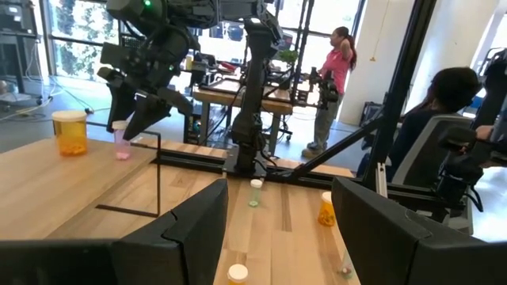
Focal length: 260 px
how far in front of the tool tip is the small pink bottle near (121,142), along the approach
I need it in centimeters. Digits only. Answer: 30.2
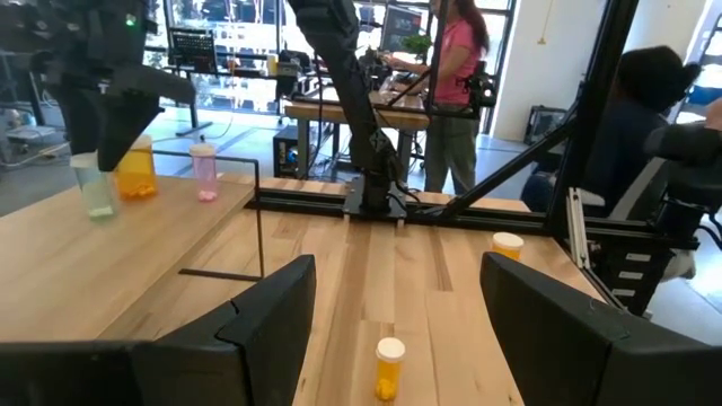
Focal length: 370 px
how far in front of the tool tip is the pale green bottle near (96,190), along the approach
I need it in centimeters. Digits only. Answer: 23.7
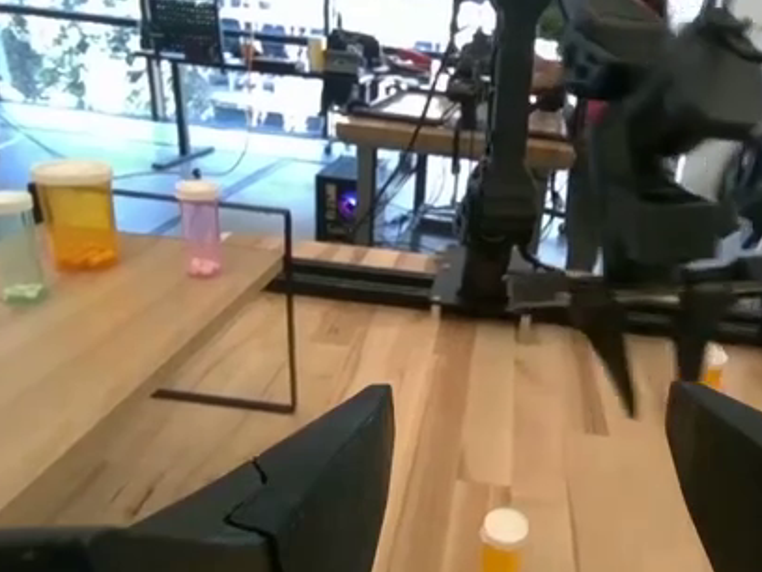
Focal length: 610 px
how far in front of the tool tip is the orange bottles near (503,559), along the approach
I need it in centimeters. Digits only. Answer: 18.2
